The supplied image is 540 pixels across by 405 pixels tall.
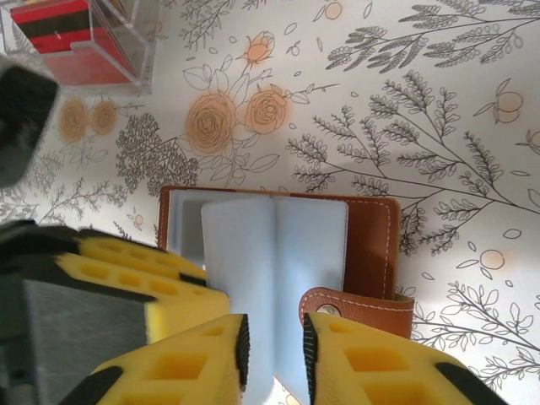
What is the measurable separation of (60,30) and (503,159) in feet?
0.911

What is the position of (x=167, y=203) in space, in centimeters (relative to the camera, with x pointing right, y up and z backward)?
(-6.6, -0.1, -20.5)

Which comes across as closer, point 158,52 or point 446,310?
point 446,310

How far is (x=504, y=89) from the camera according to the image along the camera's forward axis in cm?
14.3

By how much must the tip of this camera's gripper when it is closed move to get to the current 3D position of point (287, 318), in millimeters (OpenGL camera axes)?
(6, -19, -62)

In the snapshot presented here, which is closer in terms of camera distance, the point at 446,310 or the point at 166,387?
the point at 166,387

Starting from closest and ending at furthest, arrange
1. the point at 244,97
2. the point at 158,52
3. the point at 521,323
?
the point at 521,323, the point at 244,97, the point at 158,52

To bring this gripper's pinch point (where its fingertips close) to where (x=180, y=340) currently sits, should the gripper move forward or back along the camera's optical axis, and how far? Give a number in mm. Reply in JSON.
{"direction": "back", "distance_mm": 21}

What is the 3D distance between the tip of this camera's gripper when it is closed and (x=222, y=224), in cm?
5.4

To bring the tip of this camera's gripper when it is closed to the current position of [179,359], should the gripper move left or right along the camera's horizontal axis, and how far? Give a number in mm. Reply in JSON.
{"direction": "left", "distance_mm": 21}

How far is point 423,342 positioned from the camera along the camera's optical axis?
0.158 metres

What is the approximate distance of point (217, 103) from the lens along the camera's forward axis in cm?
21.3

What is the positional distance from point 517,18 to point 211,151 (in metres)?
0.170

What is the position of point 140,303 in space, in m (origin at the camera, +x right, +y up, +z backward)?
(-0.040, -0.031, -0.099)

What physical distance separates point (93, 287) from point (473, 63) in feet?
0.585

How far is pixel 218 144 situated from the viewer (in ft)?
0.695

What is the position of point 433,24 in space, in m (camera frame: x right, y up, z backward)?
(0.077, 0.085, -0.156)

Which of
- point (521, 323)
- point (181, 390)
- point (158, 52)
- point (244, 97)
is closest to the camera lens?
point (181, 390)

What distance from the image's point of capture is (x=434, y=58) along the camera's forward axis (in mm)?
156

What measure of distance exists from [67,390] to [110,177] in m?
0.190

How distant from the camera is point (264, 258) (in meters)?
0.152

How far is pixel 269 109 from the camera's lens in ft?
0.642

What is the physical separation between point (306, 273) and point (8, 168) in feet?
0.406

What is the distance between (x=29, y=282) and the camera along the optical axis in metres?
0.092

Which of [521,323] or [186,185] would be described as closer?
[521,323]

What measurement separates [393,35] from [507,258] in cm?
11.8

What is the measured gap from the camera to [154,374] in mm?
62
